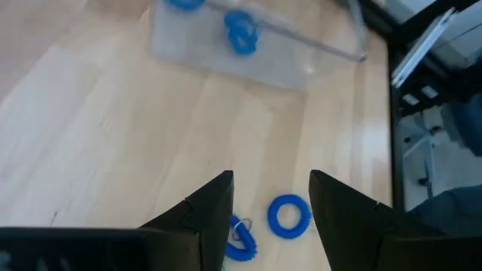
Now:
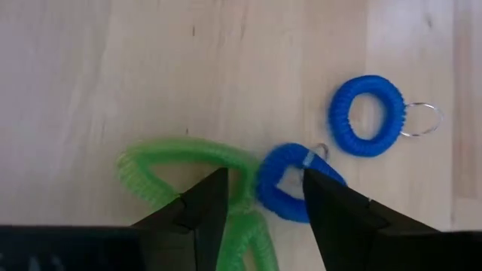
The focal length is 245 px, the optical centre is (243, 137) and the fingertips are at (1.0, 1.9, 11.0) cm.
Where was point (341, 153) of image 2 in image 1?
[272, 235]
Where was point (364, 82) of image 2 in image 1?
[288, 198]
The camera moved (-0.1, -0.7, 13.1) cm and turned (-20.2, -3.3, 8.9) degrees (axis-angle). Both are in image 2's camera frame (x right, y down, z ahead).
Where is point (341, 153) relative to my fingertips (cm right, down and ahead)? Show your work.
In image 1: (272, 235)
Lens distortion: small
Corrected for the turn = (272, 235) rotated by (20.2, 3.3, -8.9) degrees = (292, 138)
Parallax in x = 292 - 341 = -49 px
Pixels from centre = 292 - 243 = 49 px
Depth = (focal length · move right - pixels from centre · move ahead) / parallax = (245 · (-0.1) - 49 · 13.1) / (-49) = (-24.5 - 641.9) / (-49) = -666.4 / (-49) = 13.6 cm
Right of the camera = (x - centre x) · depth / focal length = (341 - 243) · 13.6 / 245 = 5.4 cm
Down from the camera = (y - centre y) · depth / focal length = (153 - 137) · 13.6 / 245 = 0.9 cm
Offset = (right, down, depth) - fingertips = (5.4, 0.9, 13.6) - (1.0, 1.9, 11.0) = (4.4, -1.0, 2.6) cm
Between the fingers? no
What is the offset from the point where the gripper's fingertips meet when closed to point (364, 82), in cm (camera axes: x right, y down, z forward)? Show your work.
In image 1: (288, 198)
Lens distortion: small
Corrected for the turn = (288, 198) rotated by (20.2, 3.3, -8.9) degrees = (304, 102)
Parallax in x = 304 - 364 = -60 px
Pixels from centre = 304 - 243 = 61 px
Depth = (focal length · move right - pixels from centre · move ahead) / parallax = (245 · (-0.1) - 61 · 13.1) / (-60) = (-24.5 - 799.1) / (-60) = -823.6 / (-60) = 13.7 cm
Right of the camera = (x - centre x) · depth / focal length = (364 - 243) · 13.7 / 245 = 6.8 cm
Down from the camera = (y - centre y) · depth / focal length = (82 - 137) · 13.7 / 245 = -3.1 cm
Offset = (right, down, depth) - fingertips = (6.8, -3.1, 13.7) - (1.0, 1.9, 11.0) = (5.8, -5.0, 2.7) cm
Between the fingers? no
